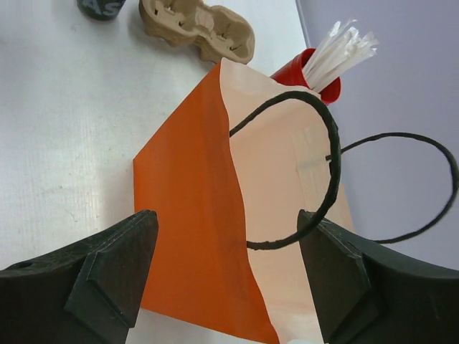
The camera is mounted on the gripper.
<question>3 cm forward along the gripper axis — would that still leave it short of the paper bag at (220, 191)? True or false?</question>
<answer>true</answer>
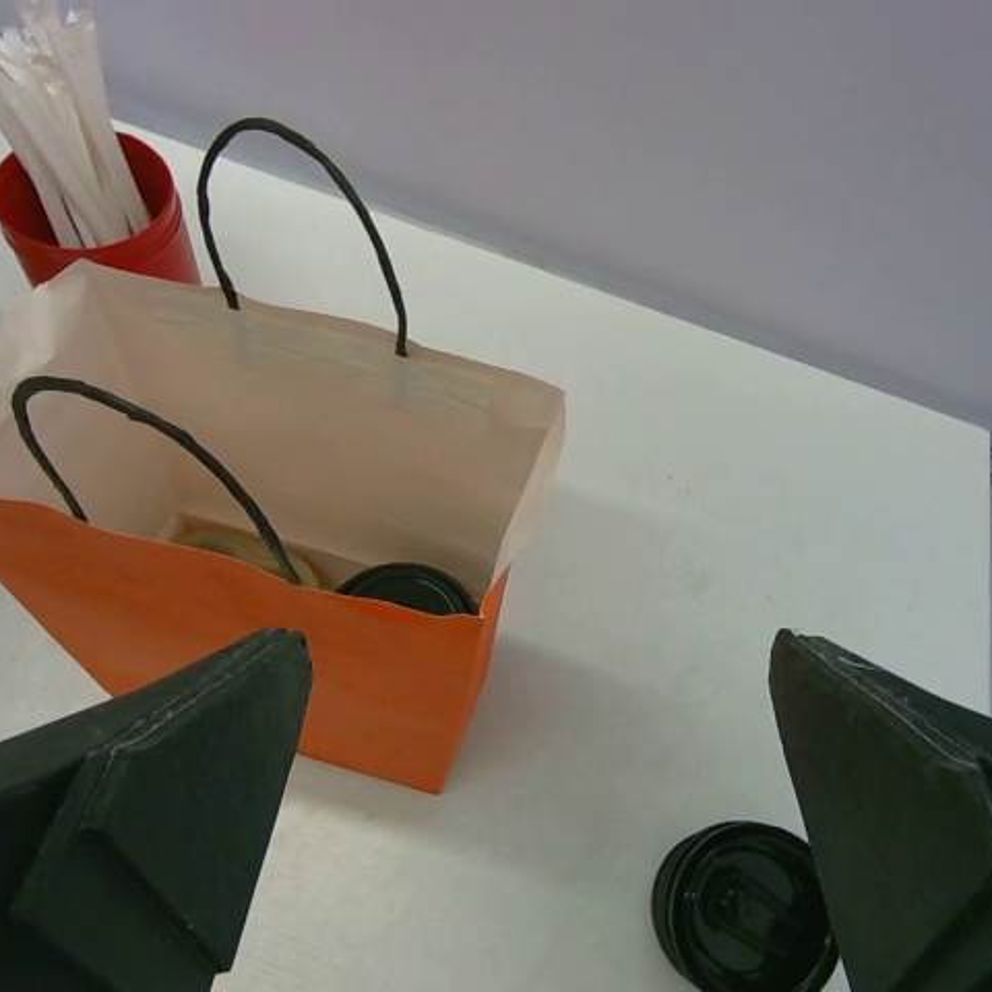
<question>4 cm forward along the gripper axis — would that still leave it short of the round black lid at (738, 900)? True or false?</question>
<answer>false</answer>
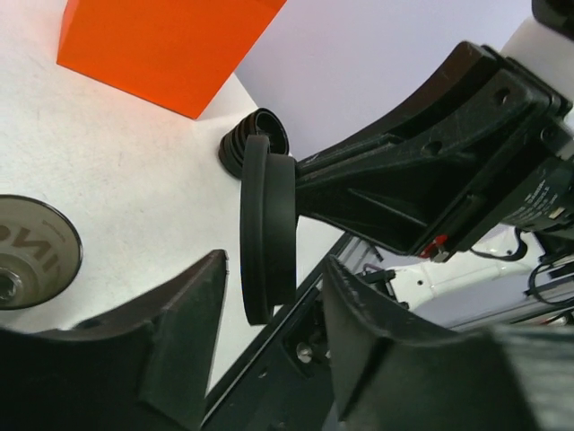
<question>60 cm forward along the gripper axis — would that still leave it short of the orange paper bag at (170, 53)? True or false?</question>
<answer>false</answer>
